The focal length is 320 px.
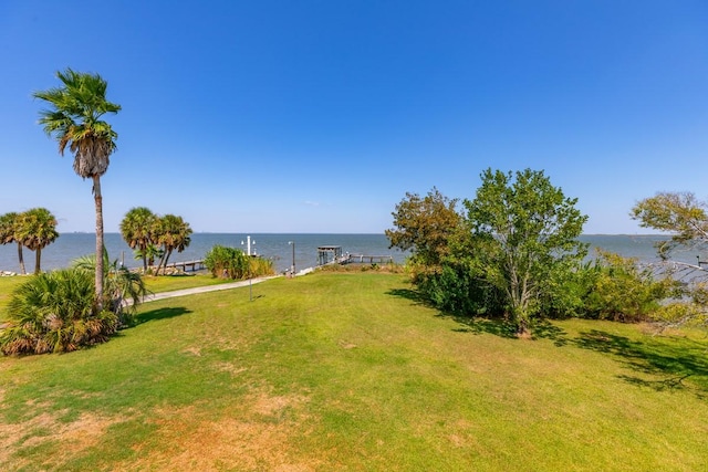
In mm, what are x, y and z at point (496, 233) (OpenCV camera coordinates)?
(6209, -97, 13969)

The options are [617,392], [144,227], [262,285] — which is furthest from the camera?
[144,227]

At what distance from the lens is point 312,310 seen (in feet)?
55.8

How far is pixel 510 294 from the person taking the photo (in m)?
14.2

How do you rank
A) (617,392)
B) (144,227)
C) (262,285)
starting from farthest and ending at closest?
(144,227) > (262,285) > (617,392)

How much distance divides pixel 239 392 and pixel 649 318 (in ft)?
61.9

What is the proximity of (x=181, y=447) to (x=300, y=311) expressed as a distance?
35.7 feet

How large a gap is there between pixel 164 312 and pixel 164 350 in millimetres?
6522

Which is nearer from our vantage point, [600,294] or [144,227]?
[600,294]

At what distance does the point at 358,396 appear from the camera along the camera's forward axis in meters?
7.95

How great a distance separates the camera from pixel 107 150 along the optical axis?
13047 mm

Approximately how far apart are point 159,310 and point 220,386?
11068 mm

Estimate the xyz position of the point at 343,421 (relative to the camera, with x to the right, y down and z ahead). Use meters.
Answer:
(-0.22, 3.97, 6.84)

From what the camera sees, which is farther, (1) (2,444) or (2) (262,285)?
(2) (262,285)

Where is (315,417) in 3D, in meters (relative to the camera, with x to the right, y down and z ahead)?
(-0.84, 3.98, 7.01)

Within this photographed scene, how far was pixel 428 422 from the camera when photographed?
6.81 metres

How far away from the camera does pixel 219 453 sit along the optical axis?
5.84 metres

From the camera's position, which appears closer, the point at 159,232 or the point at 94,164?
the point at 94,164

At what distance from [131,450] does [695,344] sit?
18.5 m

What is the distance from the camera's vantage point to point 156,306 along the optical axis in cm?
1805

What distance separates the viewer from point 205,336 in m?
12.7

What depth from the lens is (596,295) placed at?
15859 millimetres

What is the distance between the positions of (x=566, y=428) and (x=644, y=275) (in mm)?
5264
